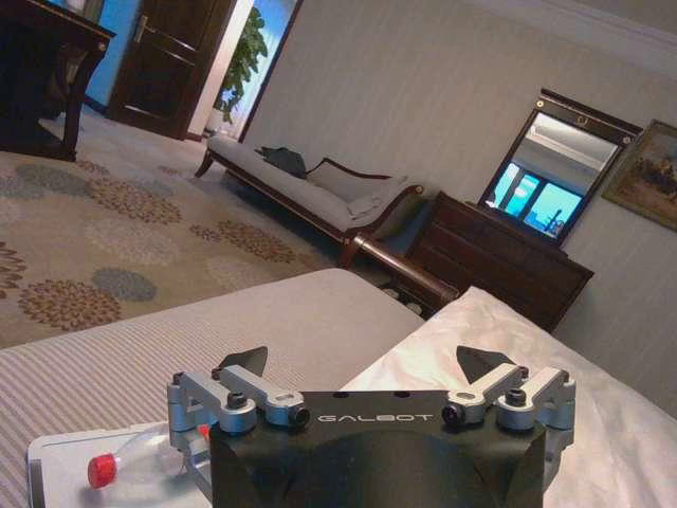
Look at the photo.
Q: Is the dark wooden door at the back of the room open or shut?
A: Shut
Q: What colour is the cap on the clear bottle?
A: Red
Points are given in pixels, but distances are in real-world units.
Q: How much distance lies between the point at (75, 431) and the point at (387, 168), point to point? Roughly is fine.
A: It comes to 3.3 meters.
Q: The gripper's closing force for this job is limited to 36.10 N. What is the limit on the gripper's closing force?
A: 36.10 N
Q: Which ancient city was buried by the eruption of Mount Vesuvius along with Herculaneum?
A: Pompeii was buried by the eruption in AD 79.
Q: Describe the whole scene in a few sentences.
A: This is a carpeted bedroom seen at a tilt from over a bed, with a robot gripper at the bottom of the view. A cushioned chaise with a wooden frame stands along the wall, next to a dark wooden dresser with a mirror above it. A dark wooden door and a leafy green plant can be seen towards the back.
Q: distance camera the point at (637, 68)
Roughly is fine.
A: Looks like 2.9 meters.
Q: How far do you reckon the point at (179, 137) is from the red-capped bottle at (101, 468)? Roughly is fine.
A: My estimate is 4.5 meters.
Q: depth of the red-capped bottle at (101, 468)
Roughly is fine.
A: Roughly 0.4 meters from the viewpoint.
